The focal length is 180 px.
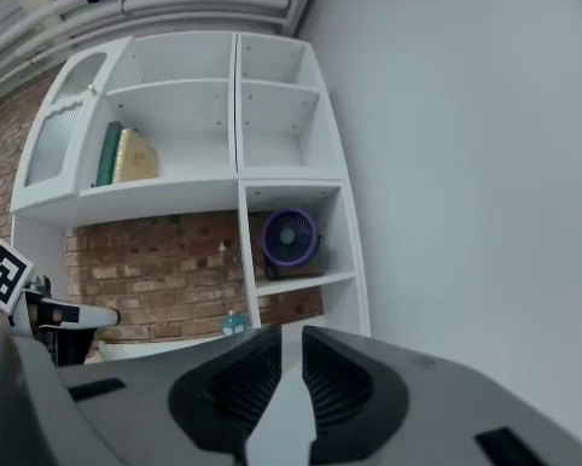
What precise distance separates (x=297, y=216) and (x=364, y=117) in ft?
1.664

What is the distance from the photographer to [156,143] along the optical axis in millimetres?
576

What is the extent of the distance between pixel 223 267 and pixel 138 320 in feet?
1.330

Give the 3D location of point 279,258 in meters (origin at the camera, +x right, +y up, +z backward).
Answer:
(-0.030, -0.067, -0.470)

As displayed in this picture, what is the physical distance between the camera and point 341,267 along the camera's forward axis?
51.9 cm

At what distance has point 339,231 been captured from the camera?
1.690 feet

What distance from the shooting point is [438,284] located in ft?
1.321

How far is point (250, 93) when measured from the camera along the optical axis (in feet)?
1.648

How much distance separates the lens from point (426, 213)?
0.440 metres

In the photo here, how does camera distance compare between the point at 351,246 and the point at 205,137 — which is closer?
the point at 351,246

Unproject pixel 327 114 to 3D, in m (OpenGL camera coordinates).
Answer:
(0.118, 0.386, -0.530)

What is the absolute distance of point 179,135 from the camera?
60.9 centimetres

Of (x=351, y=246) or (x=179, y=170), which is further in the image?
(x=179, y=170)

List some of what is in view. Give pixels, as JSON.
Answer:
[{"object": "panel", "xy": [280, 438]}]

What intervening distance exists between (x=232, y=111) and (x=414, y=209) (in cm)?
57.8

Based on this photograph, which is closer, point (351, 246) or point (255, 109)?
point (351, 246)

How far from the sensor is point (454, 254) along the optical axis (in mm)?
367

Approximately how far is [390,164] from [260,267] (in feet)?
1.963
